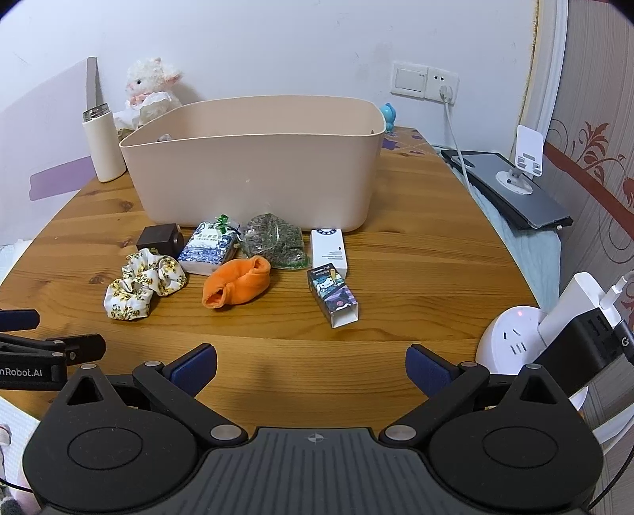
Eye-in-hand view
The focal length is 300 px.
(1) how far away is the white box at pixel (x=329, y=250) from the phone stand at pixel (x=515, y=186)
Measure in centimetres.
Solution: 54 centimetres
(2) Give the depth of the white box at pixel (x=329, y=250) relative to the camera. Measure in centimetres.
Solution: 29 centimetres
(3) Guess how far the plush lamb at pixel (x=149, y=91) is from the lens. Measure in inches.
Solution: 20 inches
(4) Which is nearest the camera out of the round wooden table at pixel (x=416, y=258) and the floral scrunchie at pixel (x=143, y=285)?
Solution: the floral scrunchie
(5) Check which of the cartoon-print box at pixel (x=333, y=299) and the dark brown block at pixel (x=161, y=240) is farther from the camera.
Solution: the dark brown block
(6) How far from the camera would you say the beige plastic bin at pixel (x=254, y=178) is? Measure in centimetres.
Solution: 27 centimetres
